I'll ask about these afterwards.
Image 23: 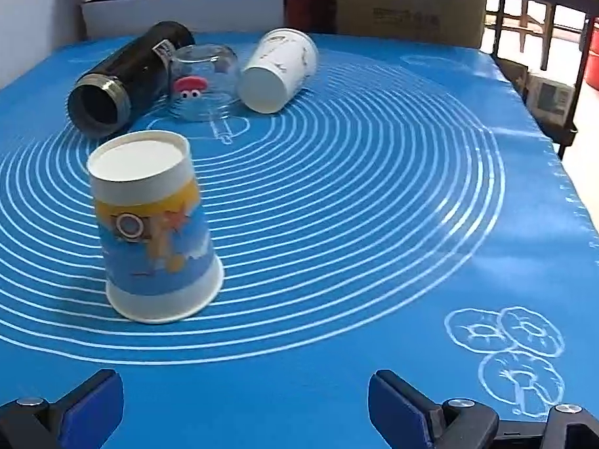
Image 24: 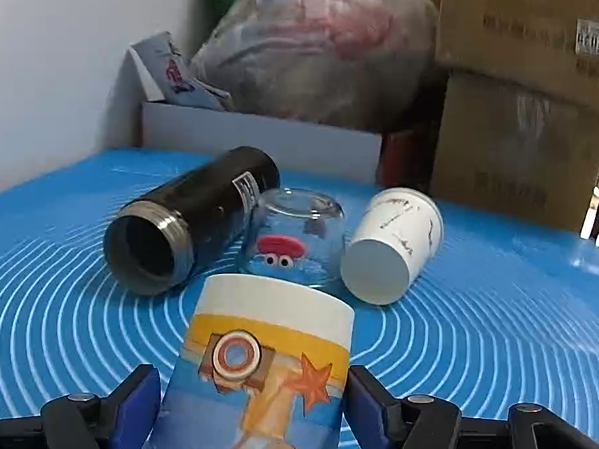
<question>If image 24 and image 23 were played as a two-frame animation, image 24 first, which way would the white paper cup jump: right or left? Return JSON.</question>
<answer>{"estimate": "left"}</answer>
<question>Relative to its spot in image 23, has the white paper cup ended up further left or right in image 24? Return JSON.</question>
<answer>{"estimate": "right"}</answer>
